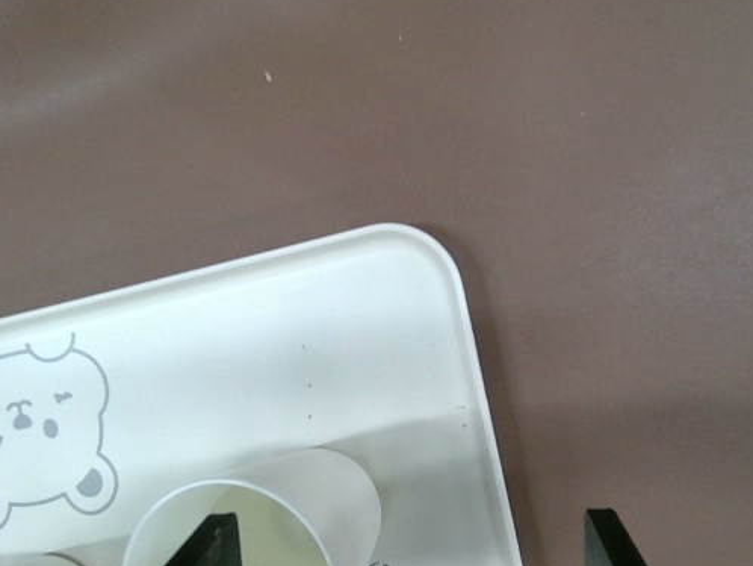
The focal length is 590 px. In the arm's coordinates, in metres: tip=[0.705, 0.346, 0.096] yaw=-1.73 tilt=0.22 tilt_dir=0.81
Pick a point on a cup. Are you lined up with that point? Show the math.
Cup: pixel (304, 506)
Where the gripper would land: (464, 446)
Gap right in the picture ~ -0.044 m
Gap up in the picture ~ -0.006 m
Picture right, in the arm's axes = (cos(yaw), sin(yaw)) = (cos(-1.73), sin(-1.73)) = (-0.159, -0.987)
Picture up, in the arm's axes = (-sin(yaw), cos(yaw)) = (0.987, -0.159)
Move = gap right * picture right + gap up * picture up = -0.044 * (-0.159, -0.987) + (-0.006) * (0.987, -0.159) = (0.001, 0.044) m
Target = tip + move = (0.705, 0.346) + (0.001, 0.044) = (0.706, 0.390) m
Distance to move = sqrt(0.001**2 + 0.044**2) = 0.044 m
Lined up (within 0.02 m)? 0.044 >= 0.02, so no
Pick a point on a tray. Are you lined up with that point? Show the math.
Tray: pixel (106, 400)
Where the gripper would land: (464, 446)
Gap right in the picture ~ -0.178 m
Gap up in the picture ~ 0.019 m
Picture right, in the arm's axes = (cos(yaw), sin(yaw)) = (cos(-1.73), sin(-1.73)) = (-0.159, -0.987)
Picture up, in the arm's axes = (-sin(yaw), cos(yaw)) = (0.987, -0.159)
Move = gap right * picture right + gap up * picture up = -0.178 * (-0.159, -0.987) + 0.019 * (0.987, -0.159) = (0.047, 0.173) m
Target = tip + move = (0.705, 0.346) + (0.047, 0.173) = (0.752, 0.519) m
Distance to move = sqrt(0.047**2 + 0.173**2) = 0.179 m
Lined up (within 0.02 m)? 0.179 >= 0.02, so no
